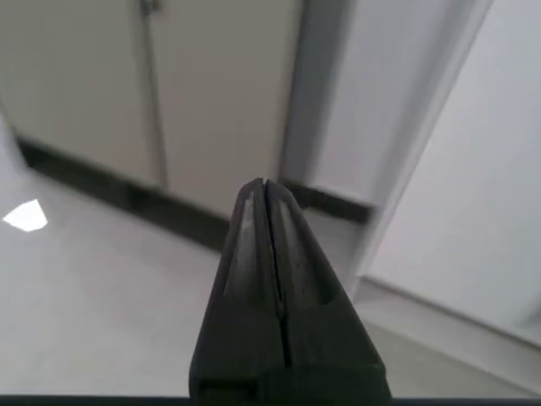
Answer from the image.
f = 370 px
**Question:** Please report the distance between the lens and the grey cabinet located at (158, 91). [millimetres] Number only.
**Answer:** 583

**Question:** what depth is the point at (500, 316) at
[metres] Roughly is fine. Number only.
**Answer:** 0.60

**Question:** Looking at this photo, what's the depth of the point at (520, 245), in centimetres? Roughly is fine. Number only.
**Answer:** 51

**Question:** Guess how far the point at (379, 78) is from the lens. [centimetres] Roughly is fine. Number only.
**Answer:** 70

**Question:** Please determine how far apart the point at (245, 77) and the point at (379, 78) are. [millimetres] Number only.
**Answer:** 309

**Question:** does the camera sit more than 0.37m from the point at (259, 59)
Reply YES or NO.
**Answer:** YES

